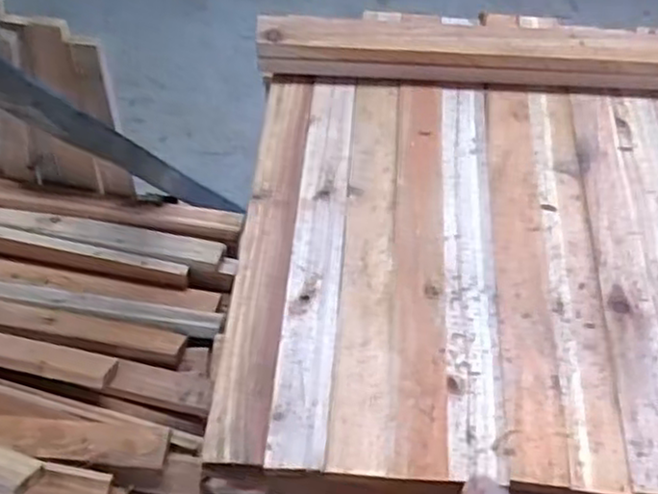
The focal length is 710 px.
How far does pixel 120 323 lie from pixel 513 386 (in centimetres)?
54.9

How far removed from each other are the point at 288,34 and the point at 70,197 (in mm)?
473

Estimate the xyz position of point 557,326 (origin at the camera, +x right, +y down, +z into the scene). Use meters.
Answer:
(0.178, 0.062, 0.556)

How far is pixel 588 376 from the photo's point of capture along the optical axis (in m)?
0.533

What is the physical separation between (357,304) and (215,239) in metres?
0.467

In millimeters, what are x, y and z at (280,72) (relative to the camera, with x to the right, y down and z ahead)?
(-48, -171, 702)

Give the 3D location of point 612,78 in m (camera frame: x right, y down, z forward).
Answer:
(0.279, -0.166, 0.703)

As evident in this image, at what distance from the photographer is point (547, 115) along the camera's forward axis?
0.685 metres

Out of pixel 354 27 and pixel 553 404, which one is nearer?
pixel 553 404

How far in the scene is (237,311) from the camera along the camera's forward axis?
1.822 ft

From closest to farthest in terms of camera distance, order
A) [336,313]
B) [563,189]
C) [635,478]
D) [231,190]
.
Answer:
[635,478] → [336,313] → [563,189] → [231,190]

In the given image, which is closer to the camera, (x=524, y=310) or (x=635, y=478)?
(x=635, y=478)

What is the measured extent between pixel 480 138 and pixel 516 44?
0.341 ft

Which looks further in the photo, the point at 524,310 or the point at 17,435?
the point at 17,435

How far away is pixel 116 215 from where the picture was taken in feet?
3.239

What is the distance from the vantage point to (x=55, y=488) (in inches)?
29.76

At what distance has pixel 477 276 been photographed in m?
0.578

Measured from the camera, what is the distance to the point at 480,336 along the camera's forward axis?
548mm

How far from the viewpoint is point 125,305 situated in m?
0.931

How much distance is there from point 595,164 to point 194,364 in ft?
1.738

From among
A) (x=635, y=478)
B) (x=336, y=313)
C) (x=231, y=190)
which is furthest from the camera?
(x=231, y=190)

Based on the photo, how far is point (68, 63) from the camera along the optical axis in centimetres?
86.5

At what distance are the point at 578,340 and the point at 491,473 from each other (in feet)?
0.432
